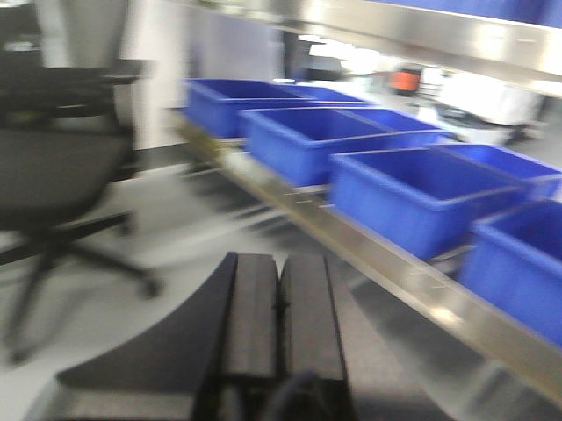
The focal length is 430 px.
Input: Estimate, in the real 3D scene, the distance from pixel <332, 325> to the black office chair seen at <53, 175>. [cm]
Output: 134 cm
Input: Find the depth of the black office chair seen at <53, 175>. [cm]
Output: 127 cm
Input: From the camera, how far is pixel <119, 216> (cm)?
Output: 184 cm
Input: How much distance separates the camera from pixel <93, 80> (cm)?
Output: 161 cm
Input: What depth would a depth sensor at the camera report for pixel <116, 100> (cm)?
Output: 159 cm
